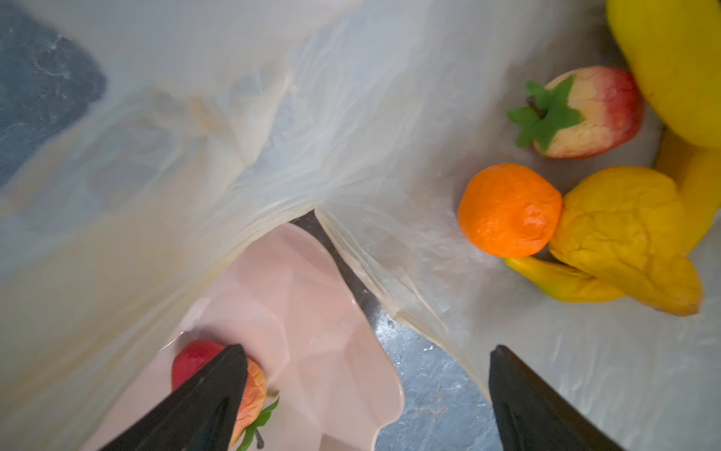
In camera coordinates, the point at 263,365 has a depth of 0.210 m.
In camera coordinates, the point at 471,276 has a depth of 0.201 m.
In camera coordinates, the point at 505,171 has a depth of 0.161 m.
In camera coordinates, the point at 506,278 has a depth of 0.200 m.
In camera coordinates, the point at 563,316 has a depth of 0.204 m.
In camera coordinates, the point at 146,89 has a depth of 0.187 m.
